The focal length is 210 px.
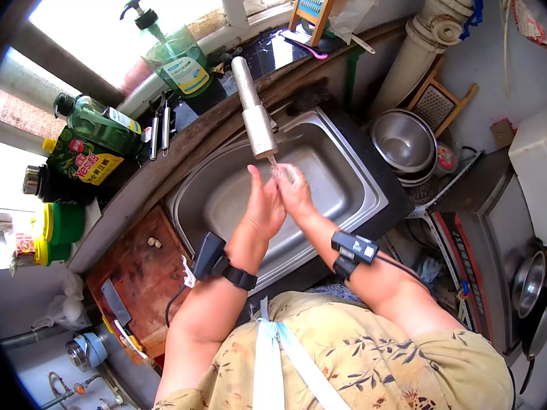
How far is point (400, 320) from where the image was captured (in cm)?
19.9

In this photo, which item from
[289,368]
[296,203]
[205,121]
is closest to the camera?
[289,368]

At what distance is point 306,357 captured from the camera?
188 millimetres

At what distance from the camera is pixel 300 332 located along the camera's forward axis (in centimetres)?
22.8

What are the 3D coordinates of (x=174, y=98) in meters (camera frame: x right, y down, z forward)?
(-0.236, -0.245, 0.407)

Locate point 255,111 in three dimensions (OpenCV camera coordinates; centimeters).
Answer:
(-2.4, -11.5, 24.0)

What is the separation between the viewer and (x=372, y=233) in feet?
1.75

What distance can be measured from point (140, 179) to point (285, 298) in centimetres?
46.2

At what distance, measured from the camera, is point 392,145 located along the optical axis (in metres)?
0.69

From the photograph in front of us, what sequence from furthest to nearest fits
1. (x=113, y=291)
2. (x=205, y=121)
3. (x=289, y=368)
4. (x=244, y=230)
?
(x=113, y=291), (x=205, y=121), (x=244, y=230), (x=289, y=368)

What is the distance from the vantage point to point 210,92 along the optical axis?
40.3 centimetres

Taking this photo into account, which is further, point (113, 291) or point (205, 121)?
point (113, 291)

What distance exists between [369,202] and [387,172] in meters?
0.10

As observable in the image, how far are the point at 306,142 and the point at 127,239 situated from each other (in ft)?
2.25

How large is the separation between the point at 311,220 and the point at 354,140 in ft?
1.04

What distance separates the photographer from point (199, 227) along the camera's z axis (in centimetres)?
75.9

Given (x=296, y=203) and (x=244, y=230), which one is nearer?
(x=244, y=230)

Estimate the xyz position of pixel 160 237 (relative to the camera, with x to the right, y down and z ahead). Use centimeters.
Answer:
(-33.7, 9.6, 55.8)

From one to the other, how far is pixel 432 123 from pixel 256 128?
2.512ft

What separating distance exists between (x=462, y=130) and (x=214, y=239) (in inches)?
35.96

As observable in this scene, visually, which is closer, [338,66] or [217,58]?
[217,58]

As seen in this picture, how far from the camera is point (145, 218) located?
568mm

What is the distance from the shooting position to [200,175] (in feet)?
2.31
